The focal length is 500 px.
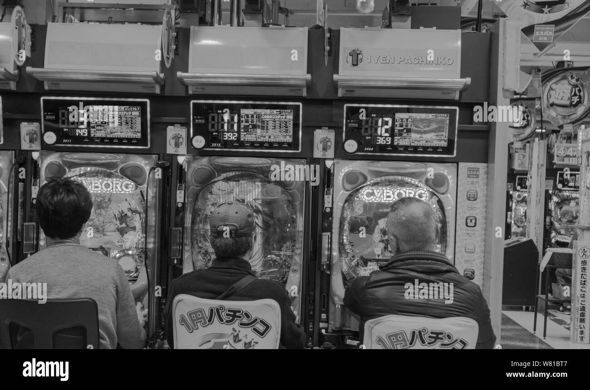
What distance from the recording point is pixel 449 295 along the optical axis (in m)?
2.11

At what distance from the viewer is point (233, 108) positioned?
3.52m

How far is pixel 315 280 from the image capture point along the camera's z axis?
3566mm

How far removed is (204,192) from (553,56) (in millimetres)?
7451

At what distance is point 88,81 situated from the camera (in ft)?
11.7

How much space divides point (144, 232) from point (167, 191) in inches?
13.1

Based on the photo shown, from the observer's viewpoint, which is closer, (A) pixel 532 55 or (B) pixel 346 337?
(B) pixel 346 337

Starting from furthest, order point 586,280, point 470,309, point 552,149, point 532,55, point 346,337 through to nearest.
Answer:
1. point 552,149
2. point 532,55
3. point 586,280
4. point 346,337
5. point 470,309

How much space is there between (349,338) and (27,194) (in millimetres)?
2493

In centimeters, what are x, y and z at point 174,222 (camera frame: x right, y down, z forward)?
(-87, 20, 360)

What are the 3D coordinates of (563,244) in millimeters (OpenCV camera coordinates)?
(5424, 989, 10078)

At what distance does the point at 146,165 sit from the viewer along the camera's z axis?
354cm

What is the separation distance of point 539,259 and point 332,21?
577 cm

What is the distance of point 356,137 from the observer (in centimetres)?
354

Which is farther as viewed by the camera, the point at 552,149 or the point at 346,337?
the point at 552,149

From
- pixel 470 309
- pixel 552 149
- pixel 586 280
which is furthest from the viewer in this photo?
pixel 552 149

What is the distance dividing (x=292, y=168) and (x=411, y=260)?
1502 millimetres

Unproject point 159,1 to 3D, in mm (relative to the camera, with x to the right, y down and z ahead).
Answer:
(-1095, -1567, 4051)

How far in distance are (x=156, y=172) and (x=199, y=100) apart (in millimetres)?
592

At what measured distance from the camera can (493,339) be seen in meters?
2.19

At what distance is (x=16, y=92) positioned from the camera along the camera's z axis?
3.80 meters

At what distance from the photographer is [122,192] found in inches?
139
